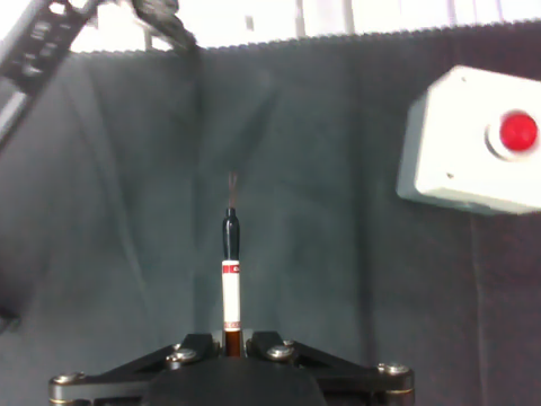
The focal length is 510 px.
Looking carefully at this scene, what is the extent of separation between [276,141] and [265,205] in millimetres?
51

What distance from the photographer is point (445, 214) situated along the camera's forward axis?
0.40 m

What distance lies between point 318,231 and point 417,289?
0.09 meters

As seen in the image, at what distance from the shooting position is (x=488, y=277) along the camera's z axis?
399 mm

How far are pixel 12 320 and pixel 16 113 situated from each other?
0.16 metres

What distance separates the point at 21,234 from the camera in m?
0.37

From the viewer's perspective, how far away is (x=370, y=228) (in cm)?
39.5

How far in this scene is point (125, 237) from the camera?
0.38m

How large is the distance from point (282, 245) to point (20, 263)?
0.20 meters

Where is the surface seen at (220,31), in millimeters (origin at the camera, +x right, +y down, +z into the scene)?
(-40, -137, 403)

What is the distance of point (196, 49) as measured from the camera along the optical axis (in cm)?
39.2

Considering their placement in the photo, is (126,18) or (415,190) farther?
(126,18)

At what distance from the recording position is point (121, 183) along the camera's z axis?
15.08 inches

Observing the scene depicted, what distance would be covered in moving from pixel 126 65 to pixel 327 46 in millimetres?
158

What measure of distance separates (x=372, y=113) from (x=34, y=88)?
24.4 centimetres

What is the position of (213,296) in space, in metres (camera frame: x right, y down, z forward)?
(-0.043, 0.070, 0.382)

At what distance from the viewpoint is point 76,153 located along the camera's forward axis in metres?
0.38

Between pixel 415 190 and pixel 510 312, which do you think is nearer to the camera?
pixel 415 190

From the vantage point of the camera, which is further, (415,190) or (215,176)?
(215,176)

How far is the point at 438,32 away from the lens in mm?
412

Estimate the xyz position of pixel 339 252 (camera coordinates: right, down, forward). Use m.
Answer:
(0.053, 0.037, 0.392)
